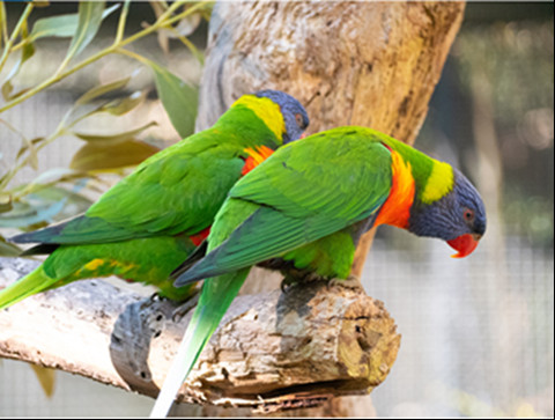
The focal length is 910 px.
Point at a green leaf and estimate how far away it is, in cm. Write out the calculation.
Pixel: (111, 155)
Endpoints: (69, 163), (158, 149)
Apparent size = sqrt((158 - 69)^2 + (163 - 149)^2) = 90 px
Actual size ≈ 6.0 cm
Distance from the camera = focal length * actual size / apparent size = 910 * 6.0 / 90 = 60.7 cm
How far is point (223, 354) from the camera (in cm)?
44.2
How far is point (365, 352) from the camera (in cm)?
42.2
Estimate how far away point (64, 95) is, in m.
0.81
